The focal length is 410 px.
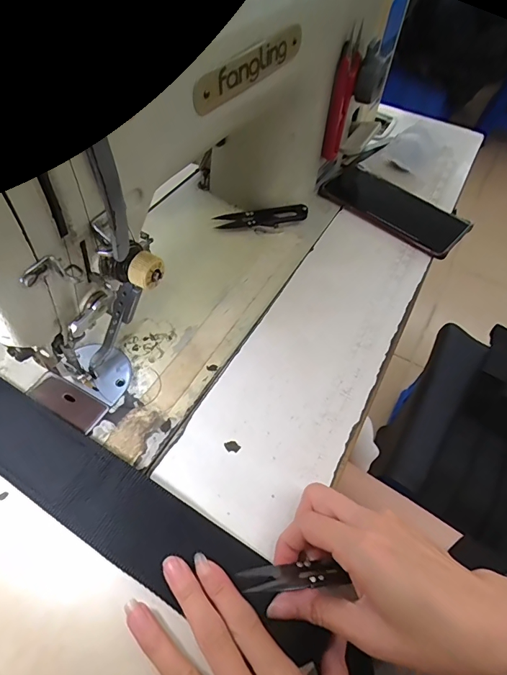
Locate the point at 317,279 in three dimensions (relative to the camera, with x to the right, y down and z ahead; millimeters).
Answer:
(64, -58, 406)

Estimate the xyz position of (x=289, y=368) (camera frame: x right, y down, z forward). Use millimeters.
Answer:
(30, 26, 342)

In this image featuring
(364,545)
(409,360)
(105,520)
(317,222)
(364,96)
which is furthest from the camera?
(409,360)

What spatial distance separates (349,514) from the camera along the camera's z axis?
0.24 m

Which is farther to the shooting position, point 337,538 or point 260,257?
point 260,257

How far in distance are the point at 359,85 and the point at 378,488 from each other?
421 millimetres

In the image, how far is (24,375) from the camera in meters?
0.33

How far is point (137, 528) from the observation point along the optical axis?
10.08 inches

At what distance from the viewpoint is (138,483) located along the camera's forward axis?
0.884 ft

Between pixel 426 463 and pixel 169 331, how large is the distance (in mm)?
614

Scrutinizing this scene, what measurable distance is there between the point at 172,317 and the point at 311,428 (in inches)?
6.14

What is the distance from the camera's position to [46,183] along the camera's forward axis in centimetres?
17.6

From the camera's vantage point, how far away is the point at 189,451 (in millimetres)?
298

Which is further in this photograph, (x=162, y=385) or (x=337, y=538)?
(x=162, y=385)

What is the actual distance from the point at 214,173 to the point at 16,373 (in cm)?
28.7

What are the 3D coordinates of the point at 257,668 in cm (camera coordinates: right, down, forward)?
(0.2, 17.3, 21.3)

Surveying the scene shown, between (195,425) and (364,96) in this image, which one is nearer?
(195,425)

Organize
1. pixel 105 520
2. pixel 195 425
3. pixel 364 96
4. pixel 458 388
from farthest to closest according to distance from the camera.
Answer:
1. pixel 458 388
2. pixel 364 96
3. pixel 195 425
4. pixel 105 520

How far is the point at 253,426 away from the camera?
1.026 ft

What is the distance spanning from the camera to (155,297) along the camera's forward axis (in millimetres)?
376

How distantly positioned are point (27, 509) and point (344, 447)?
0.731ft

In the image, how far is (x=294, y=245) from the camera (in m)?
0.43

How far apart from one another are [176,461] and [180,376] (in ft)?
0.23
